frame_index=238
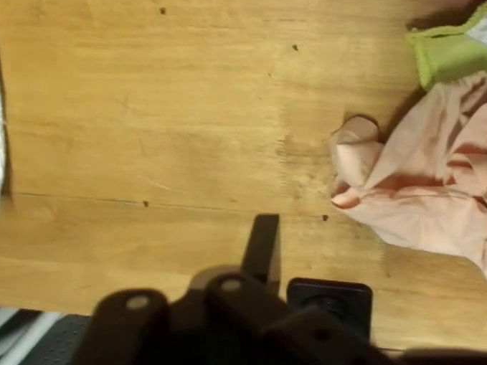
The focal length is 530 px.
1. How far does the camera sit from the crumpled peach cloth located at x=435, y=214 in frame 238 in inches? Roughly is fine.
14 inches
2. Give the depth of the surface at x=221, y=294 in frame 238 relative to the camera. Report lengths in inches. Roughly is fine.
4 inches
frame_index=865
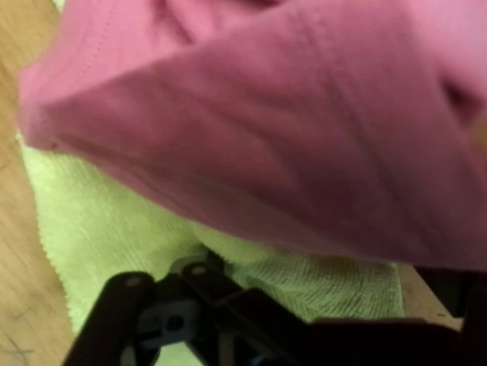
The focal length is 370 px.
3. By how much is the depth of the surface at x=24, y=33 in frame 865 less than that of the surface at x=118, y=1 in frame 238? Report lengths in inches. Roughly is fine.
8 inches
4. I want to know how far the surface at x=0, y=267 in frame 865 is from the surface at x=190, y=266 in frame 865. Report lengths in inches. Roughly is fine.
4 inches
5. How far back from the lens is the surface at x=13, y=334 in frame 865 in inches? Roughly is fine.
6 inches
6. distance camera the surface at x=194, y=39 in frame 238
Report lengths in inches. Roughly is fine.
15 inches
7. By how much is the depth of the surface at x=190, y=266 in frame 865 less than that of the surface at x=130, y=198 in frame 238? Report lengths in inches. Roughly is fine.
14 inches
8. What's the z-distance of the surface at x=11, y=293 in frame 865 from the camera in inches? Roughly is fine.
6 inches
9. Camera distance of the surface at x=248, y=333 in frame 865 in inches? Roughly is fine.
3 inches
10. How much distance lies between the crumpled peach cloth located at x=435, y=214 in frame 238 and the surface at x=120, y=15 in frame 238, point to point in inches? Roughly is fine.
10 inches
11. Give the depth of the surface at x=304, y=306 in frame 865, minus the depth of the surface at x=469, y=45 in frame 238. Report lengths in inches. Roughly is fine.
-7 inches
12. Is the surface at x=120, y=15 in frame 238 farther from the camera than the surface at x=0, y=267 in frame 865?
yep
